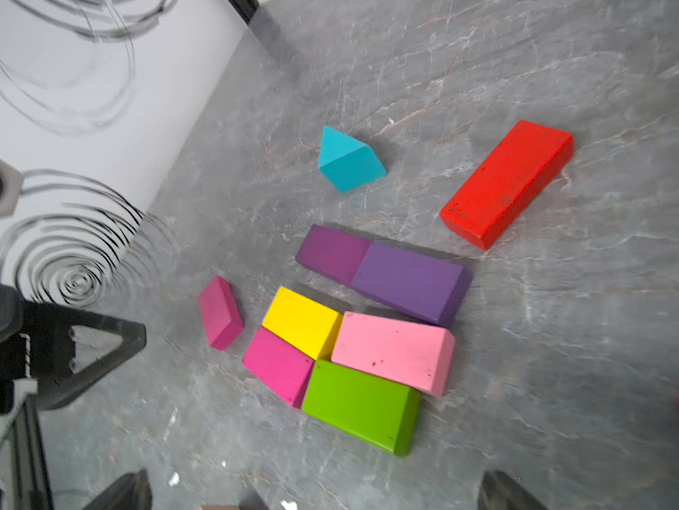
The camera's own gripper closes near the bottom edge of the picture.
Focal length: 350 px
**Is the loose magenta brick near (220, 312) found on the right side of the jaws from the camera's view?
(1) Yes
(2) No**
2

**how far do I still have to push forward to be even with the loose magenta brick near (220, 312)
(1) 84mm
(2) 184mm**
2

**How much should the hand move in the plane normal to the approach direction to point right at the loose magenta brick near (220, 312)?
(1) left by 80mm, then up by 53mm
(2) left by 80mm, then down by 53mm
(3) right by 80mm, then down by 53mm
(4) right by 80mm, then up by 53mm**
2

